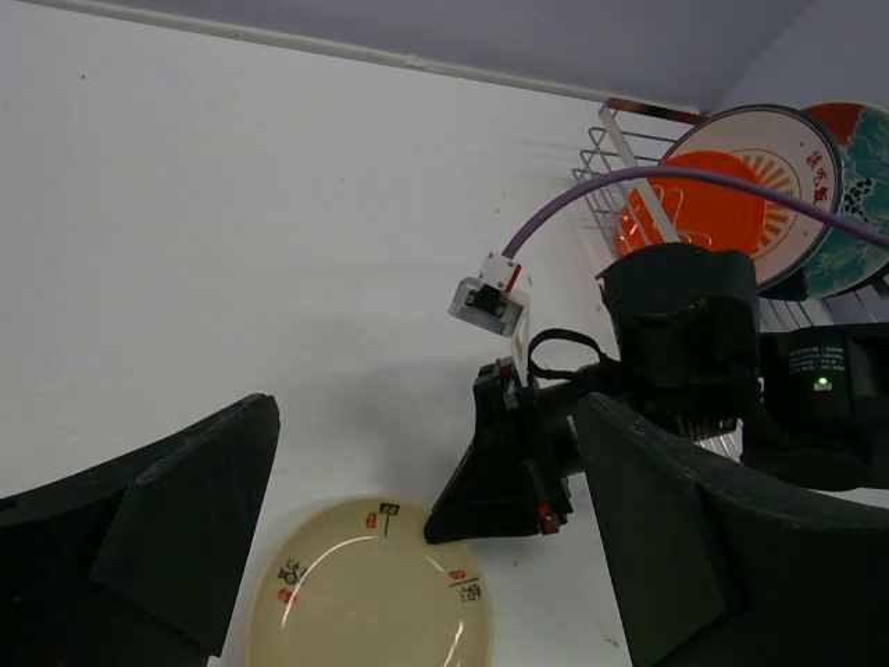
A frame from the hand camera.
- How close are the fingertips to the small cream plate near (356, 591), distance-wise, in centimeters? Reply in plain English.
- Distance from the fingertips to the small cream plate: 24.0 cm.
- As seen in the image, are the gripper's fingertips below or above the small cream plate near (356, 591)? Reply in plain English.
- In the image, the gripper's fingertips are above the small cream plate near (356, 591).
